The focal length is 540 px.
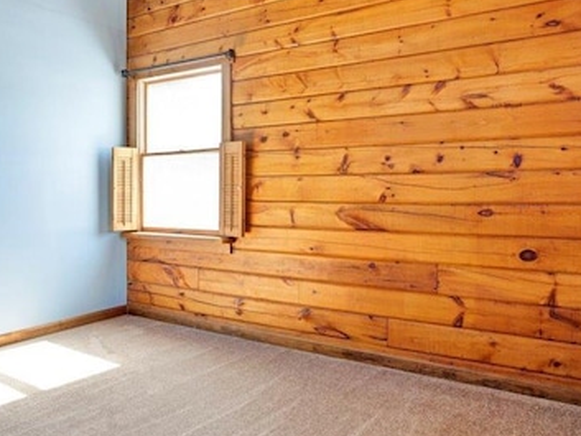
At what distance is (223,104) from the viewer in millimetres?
3850

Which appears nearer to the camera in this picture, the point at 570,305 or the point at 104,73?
the point at 570,305

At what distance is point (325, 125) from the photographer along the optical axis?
11.5ft

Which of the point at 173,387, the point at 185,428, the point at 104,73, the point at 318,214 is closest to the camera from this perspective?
the point at 185,428

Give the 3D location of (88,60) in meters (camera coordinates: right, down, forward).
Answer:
(-1.59, -1.24, 4.02)

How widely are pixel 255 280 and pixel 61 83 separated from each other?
2.06 m

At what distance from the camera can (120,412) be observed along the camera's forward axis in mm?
2444

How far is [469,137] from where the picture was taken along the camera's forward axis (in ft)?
10.1

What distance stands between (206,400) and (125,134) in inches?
100

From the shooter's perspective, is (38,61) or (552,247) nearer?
(552,247)

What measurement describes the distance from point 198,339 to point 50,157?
1.72 meters

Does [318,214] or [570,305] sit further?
[318,214]

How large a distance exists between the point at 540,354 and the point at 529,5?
1.76 meters

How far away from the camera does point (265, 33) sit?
12.1 ft

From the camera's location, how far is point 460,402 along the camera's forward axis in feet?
9.18

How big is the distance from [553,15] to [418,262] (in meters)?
1.40

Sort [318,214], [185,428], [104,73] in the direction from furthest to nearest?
[104,73] → [318,214] → [185,428]

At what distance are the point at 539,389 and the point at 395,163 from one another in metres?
1.39

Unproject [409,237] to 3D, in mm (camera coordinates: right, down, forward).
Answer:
(663, 117, 3241)

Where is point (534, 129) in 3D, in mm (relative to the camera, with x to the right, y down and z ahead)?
(1193, -442, 2924)

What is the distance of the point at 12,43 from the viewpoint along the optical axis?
343cm

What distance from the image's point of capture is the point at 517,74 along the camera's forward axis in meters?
2.96

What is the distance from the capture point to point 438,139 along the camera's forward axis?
3146 mm
